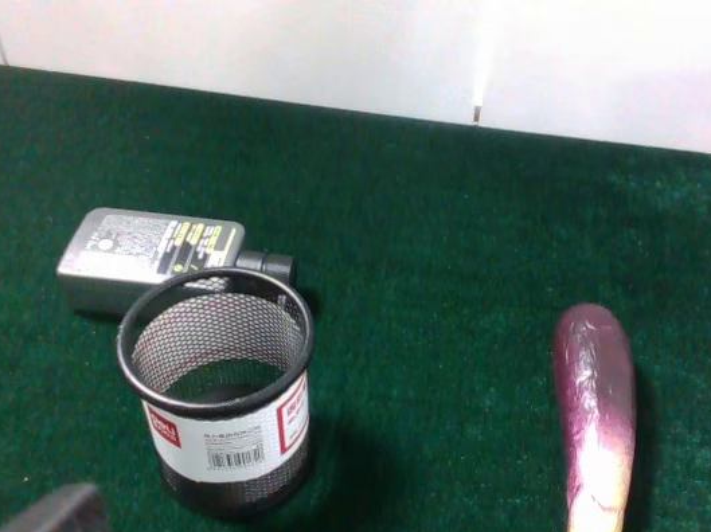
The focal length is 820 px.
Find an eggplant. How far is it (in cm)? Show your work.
Location: (597, 418)
Opposite edges: (565, 452), (635, 447)
Size in pixels = sqrt((635 - 565)**2 + (452 - 447)**2) = 70 px
True size ~ 3.6 cm
Depth = focal length * true size / size in pixels = 820 * 3.6 / 70 = 42.2 cm
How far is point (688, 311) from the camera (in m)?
0.540
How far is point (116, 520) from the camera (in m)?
0.416
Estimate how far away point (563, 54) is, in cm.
62.8
